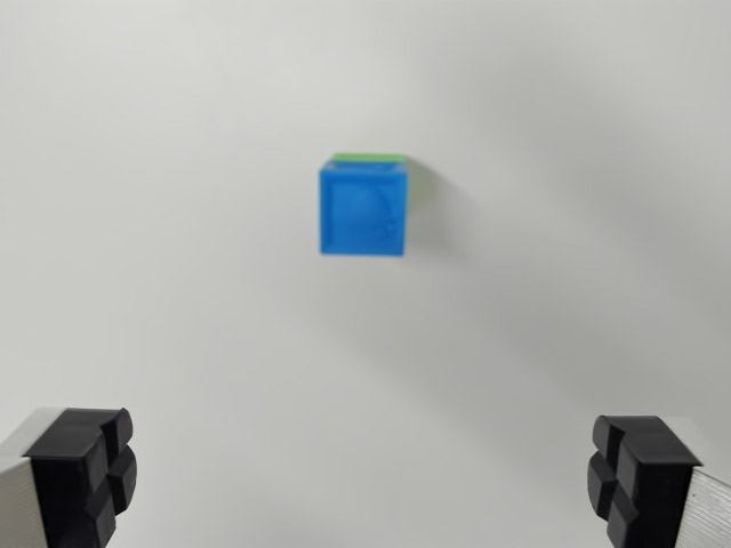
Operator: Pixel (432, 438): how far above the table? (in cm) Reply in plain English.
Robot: It's 0.0cm up.
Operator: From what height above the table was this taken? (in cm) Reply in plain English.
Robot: The camera is at 46.0cm.
